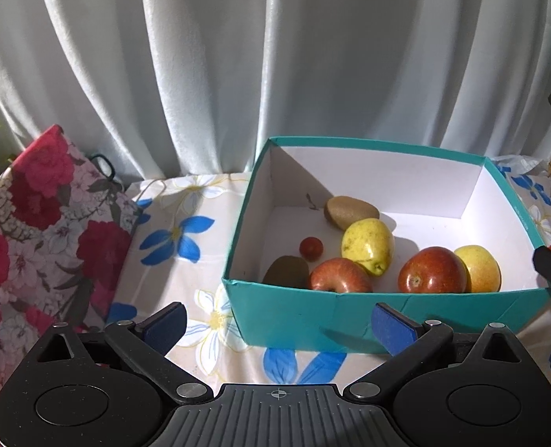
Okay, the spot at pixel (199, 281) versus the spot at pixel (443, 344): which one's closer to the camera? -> The spot at pixel (443, 344)
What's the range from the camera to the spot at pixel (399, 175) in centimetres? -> Approx. 34.3 centimeters
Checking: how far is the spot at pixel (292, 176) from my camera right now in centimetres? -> Approx. 37.0 centimeters
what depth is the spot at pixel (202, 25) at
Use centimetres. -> Approx. 29.6 centimeters
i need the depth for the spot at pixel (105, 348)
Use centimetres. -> Approx. 7.9 centimeters
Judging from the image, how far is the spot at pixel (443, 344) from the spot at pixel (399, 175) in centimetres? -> Approx. 30.3 centimeters
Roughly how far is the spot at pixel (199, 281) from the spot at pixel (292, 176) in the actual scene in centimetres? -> Approx. 17.3 centimeters
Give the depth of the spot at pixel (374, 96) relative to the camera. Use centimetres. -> Approx. 41.4 centimeters
